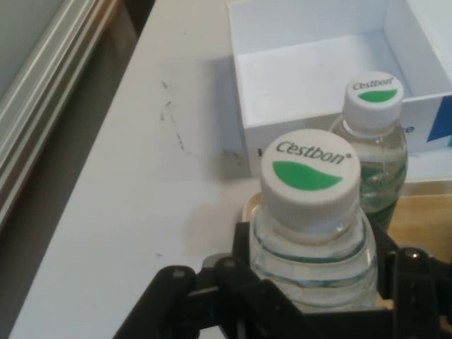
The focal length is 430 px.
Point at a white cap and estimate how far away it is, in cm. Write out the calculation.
Pixel: (374, 94)
Opposite edges: (369, 128), (378, 72)
Span in the image = √((378 - 369)² + (128 - 72)²) = 57 px
True span ≈ 3.3 cm
Depth = focal length · true span / span in the image = 430 · 3.3 / 57 = 24.9 cm
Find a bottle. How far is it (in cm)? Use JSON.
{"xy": [313, 241], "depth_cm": 14.7}
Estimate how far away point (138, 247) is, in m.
0.421
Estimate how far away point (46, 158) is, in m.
0.761
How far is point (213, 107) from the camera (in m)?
0.516
